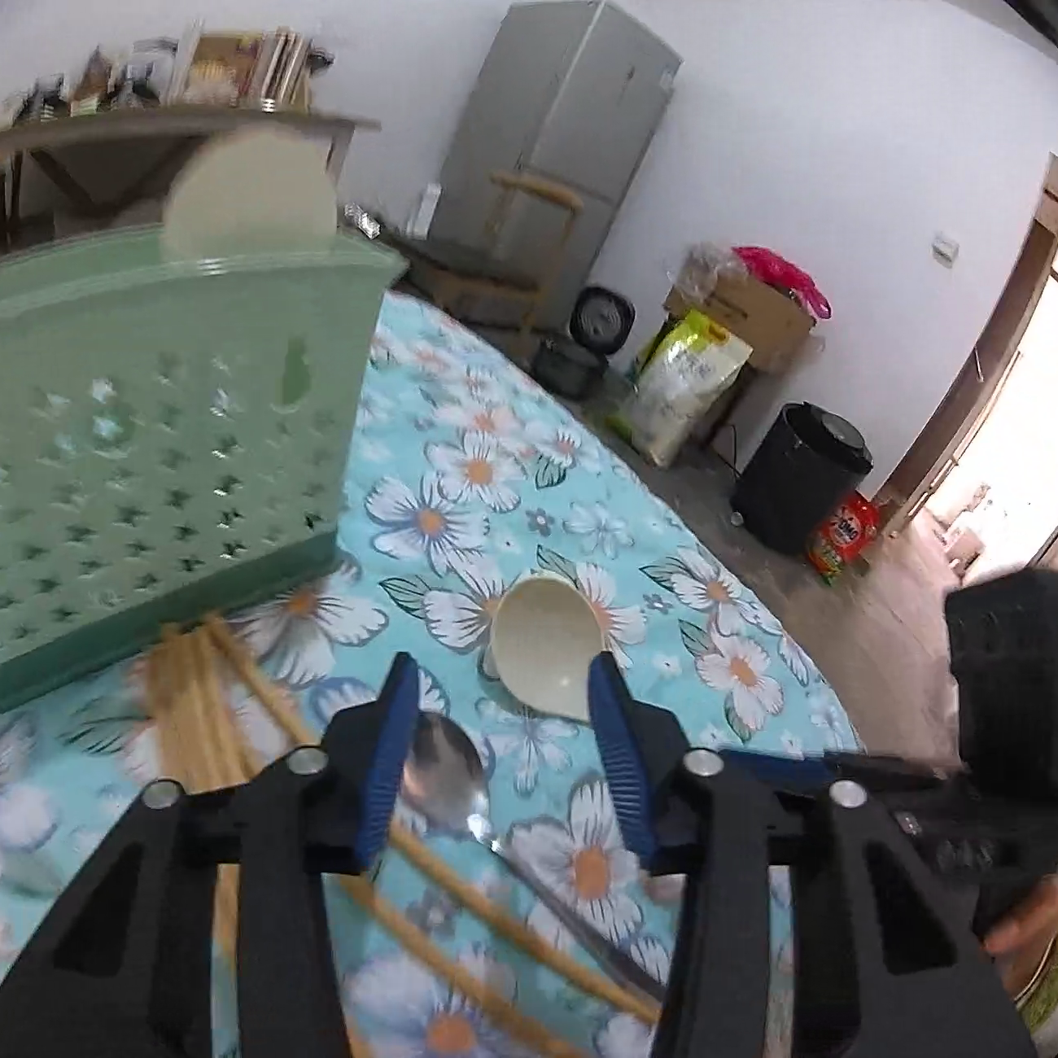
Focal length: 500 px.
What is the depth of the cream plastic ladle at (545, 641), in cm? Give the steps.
Real size ≈ 6.0 cm
Endpoints: (529, 709), (562, 576)
Size in pixels = sqrt((562 - 529)^2 + (709 - 576)^2) = 137 px
Depth = focal length * real size / size in pixels = 500 * 6.0 / 137 = 21.9 cm
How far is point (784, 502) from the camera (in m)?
1.457
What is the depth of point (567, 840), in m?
0.162
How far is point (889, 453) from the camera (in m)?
1.450
